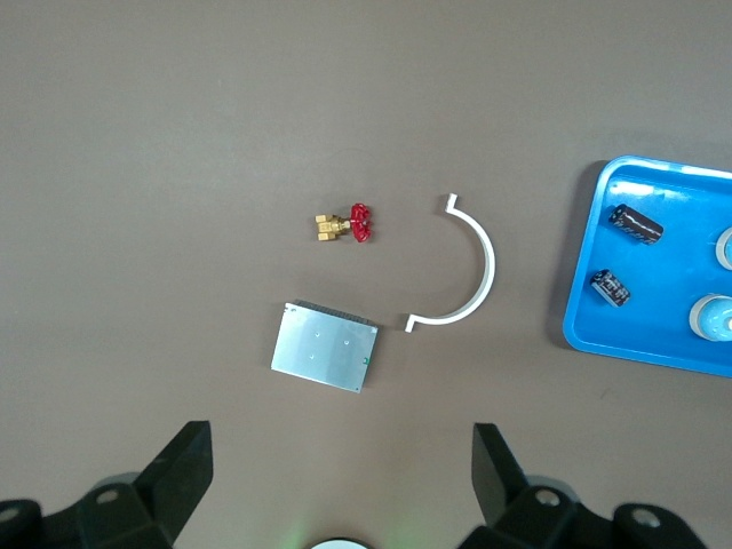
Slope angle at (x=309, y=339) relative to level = 0 degrees
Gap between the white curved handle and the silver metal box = 0.040m
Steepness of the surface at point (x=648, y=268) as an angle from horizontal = 1 degree
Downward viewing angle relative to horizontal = 81 degrees
